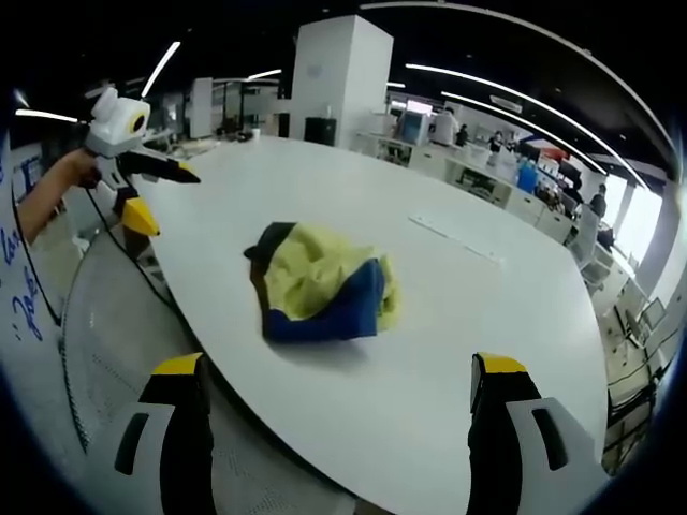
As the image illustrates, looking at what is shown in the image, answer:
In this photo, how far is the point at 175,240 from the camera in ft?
1.364

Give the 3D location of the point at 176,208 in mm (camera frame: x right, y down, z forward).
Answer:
(-483, -146, 536)

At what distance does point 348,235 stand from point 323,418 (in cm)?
37.8

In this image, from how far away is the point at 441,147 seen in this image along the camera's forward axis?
2540 mm

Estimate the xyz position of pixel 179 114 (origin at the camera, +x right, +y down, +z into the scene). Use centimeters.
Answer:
(-454.1, -408.2, 426.6)

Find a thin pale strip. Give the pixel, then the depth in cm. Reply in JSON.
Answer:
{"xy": [457, 239], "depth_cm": 55.6}

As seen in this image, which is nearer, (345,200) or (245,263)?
(245,263)

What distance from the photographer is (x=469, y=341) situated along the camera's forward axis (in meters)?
0.298

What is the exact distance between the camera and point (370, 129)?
2.501 m

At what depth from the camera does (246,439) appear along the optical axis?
0.548 feet

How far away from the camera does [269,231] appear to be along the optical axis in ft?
1.306

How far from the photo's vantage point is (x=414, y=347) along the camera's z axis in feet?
0.951

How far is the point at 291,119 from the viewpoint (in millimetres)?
3032

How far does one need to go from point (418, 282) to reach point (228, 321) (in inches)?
12.89

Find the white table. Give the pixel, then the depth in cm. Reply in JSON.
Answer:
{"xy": [482, 310], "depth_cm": 35.3}

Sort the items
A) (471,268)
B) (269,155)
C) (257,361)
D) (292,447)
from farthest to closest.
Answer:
(269,155), (471,268), (257,361), (292,447)

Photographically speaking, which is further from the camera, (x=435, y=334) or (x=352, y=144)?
(x=352, y=144)

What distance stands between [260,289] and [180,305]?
0.451 feet

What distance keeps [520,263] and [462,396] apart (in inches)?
19.25
